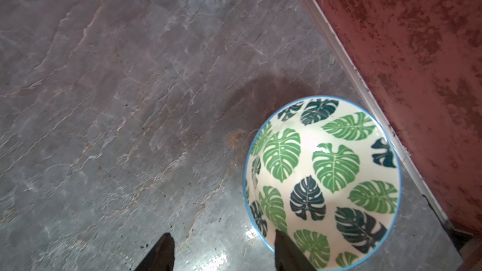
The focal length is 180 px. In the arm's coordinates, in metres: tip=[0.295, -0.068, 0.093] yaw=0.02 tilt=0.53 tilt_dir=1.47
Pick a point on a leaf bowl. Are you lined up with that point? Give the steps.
Leaf bowl: pixel (323, 176)
Where the gripper would land: (216, 200)
Gap right in the picture ≈ 0.107 m
Gap up in the picture ≈ 0.024 m
Picture right, in the arm's axes = (cos(yaw), sin(yaw)) = (cos(0.02), sin(0.02)) = (1.000, 0.020)
Picture up, in the arm's axes = (-sin(yaw), cos(yaw)) = (-0.020, 1.000)
Move = gap right * picture right + gap up * picture up = 0.107 * (1.000, 0.020) + 0.024 * (-0.020, 1.000) = (0.107, 0.026) m
Goal = tip + move = (0.295, -0.068) + (0.107, 0.026) = (0.402, -0.042) m
Distance to move = sqrt(0.107^2 + 0.026^2) = 0.110 m
Lined up (within 0.02 m)? 0.110 >= 0.02, so no
